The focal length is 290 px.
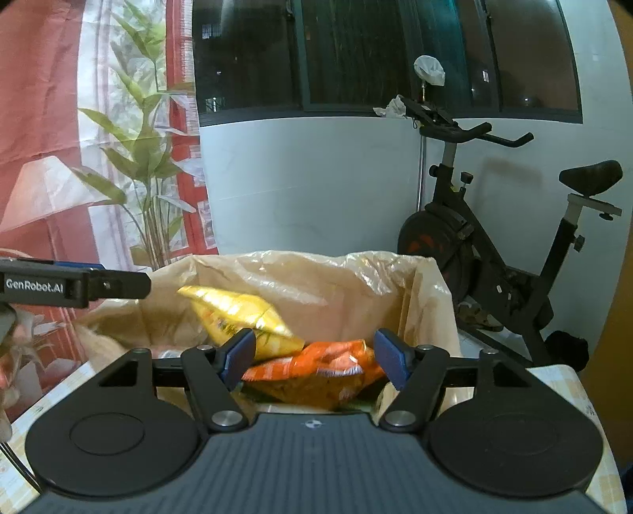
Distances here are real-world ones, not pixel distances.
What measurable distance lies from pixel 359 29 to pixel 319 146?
85.5 centimetres

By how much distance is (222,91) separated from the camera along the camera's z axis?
1138mm

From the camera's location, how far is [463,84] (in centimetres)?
126.3

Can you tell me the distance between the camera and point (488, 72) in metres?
1.07

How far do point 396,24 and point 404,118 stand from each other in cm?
70.5

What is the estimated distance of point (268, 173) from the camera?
1.17 m

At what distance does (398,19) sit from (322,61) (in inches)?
27.06

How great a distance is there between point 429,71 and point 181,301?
1624 millimetres

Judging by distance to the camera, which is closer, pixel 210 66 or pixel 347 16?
pixel 210 66

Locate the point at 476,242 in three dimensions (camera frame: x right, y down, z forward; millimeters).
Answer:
(645, -71, 1040)

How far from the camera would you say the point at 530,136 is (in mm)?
838

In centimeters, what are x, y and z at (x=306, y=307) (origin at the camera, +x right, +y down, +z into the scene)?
(-0.7, 5.2, 32.1)

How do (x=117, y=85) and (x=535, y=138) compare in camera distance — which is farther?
(x=535, y=138)

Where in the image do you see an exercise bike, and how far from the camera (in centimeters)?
(483, 248), 100.4 centimeters

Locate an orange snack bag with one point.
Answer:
[316, 371]

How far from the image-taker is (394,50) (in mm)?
1386

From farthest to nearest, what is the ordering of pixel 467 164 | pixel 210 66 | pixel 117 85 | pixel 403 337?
1. pixel 467 164
2. pixel 210 66
3. pixel 117 85
4. pixel 403 337

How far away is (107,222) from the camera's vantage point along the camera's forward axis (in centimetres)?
54.1

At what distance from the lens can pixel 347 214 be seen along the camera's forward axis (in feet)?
4.54
